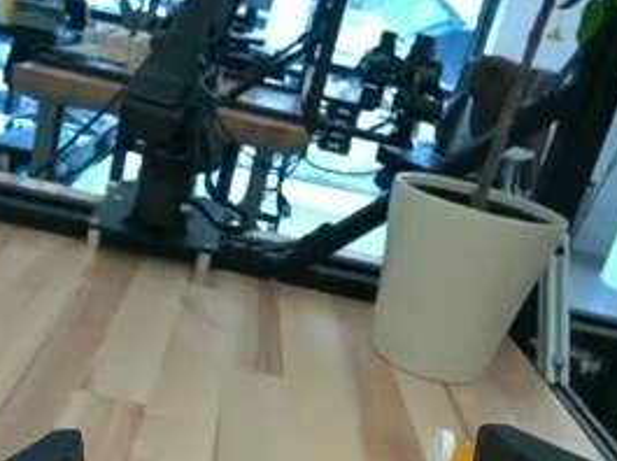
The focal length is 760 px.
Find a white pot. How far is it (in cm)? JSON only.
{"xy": [469, 254], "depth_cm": 54.5}
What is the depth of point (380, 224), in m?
0.72
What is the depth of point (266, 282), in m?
0.73
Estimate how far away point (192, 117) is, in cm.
69.3
